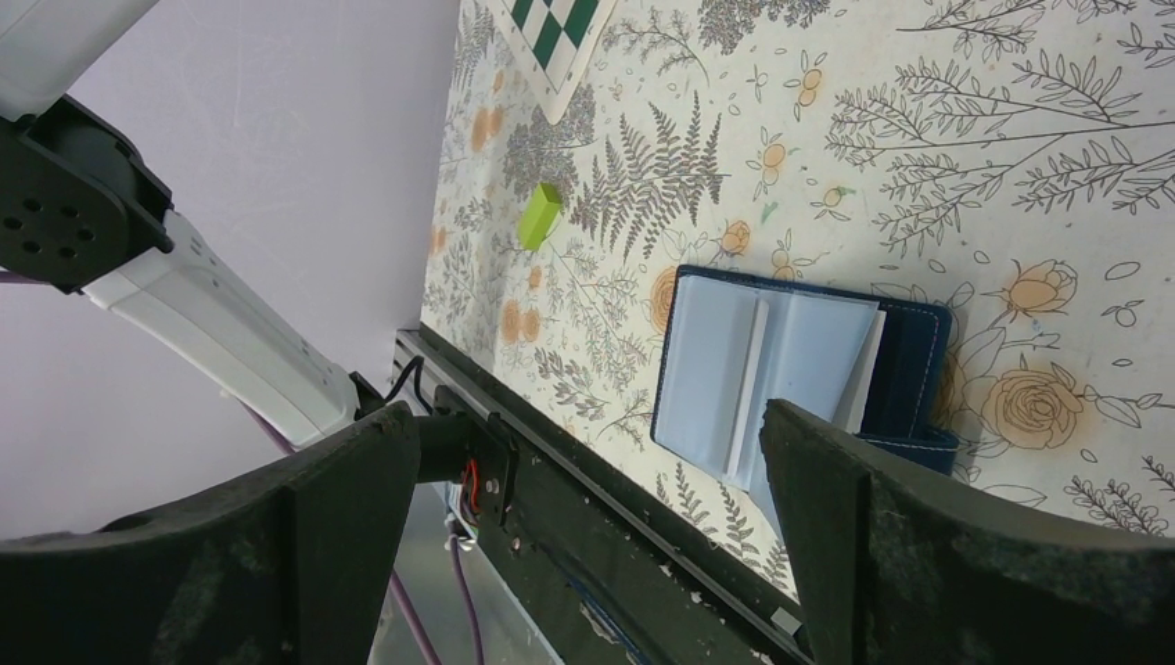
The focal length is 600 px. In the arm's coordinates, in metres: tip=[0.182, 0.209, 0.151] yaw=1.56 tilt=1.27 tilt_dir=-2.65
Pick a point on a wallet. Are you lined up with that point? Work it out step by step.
Wallet: at (834, 349)
Spot straight below the gripper: (879, 411)
Error right in the picture ~ -0.015 m
Error up in the picture ~ 0.023 m
Picture right, in the arm's axes = (cos(yaw), sin(yaw)) = (cos(1.56), sin(1.56)) = (0.011, 1.000)
Picture up, in the arm's axes = (-sin(yaw), cos(yaw)) = (-1.000, 0.011)
Move = error right * picture right + error up * picture up = -0.015 * (0.011, 1.000) + 0.023 * (-1.000, 0.011) = (-0.023, -0.015) m
Target = tip + move = (0.182, 0.209) + (-0.023, -0.015) = (0.159, 0.194) m
Distance to move = sqrt((-0.023)**2 + (-0.015)**2) = 0.027 m
Lined up (within 0.02 m)? 0.027 >= 0.02, so no
